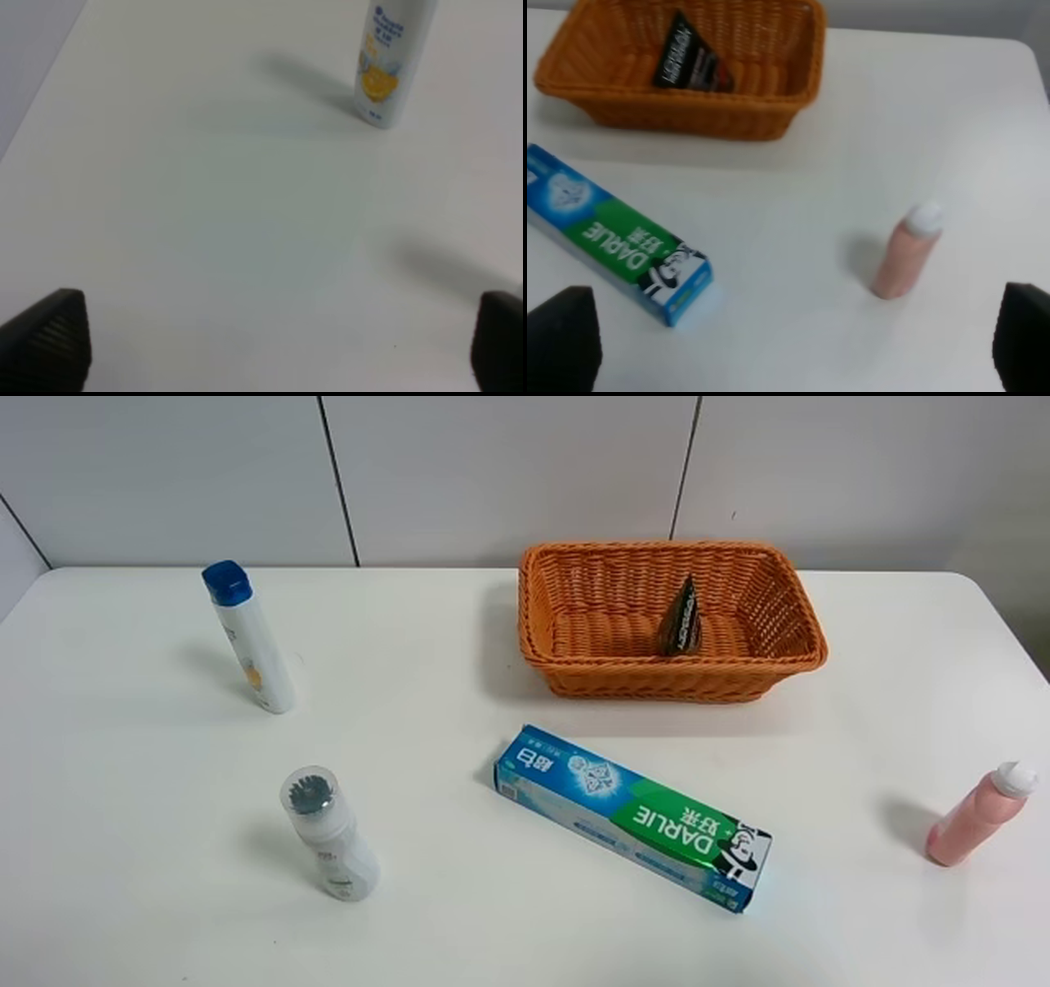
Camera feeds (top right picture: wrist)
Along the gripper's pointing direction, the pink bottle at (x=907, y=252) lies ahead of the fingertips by 24.9 cm.
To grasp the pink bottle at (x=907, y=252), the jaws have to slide right.
